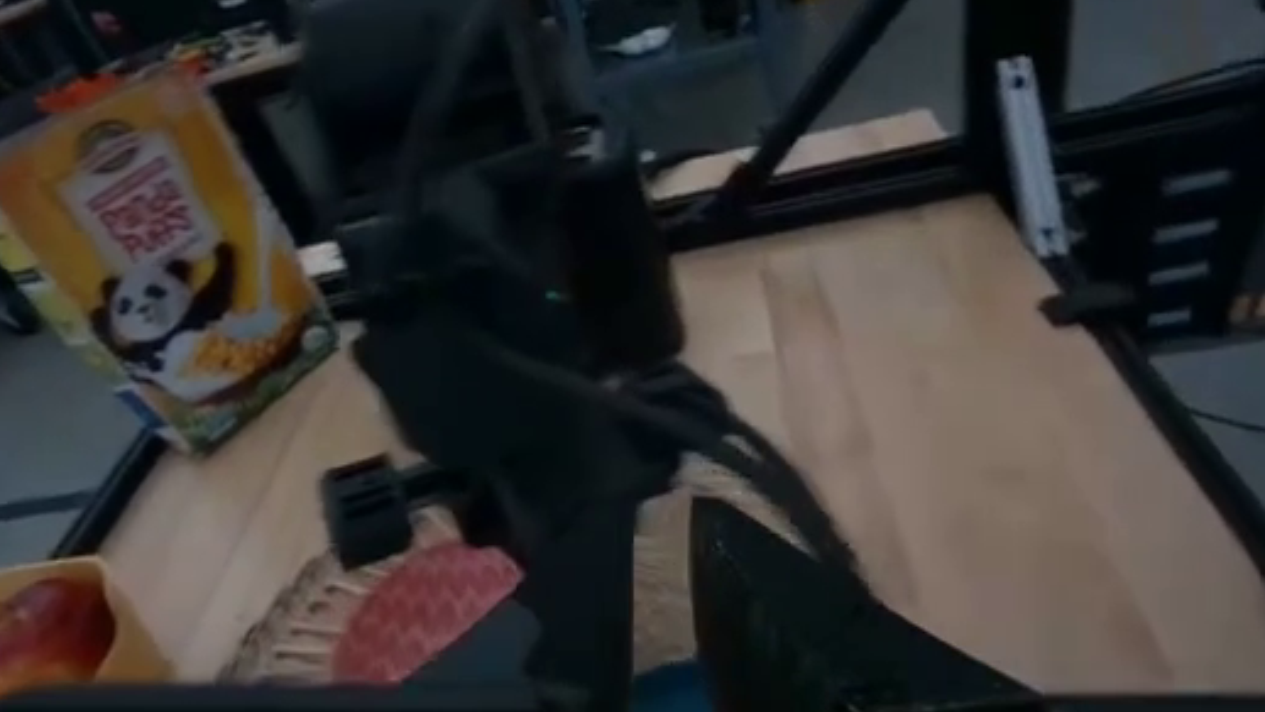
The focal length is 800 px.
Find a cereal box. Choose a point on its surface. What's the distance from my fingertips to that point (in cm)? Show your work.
Where the fingertips would meet: at (673, 542), depth ≈ 11.0 cm
Cereal box: at (113, 204), depth ≈ 56.7 cm
Forward = object depth − fingertip depth = 56.7 − 11.0 = 45.7 cm
Right of the fingertips ≈ -36.1 cm
Down from the fingertips ≈ -16.3 cm
Distance = √(forward² + right² + down²) = √(45.7² + (-36.1)² + (-16.3)²) = 60.5 cm
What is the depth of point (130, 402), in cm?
62.2
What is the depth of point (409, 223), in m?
0.21
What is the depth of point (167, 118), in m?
0.58
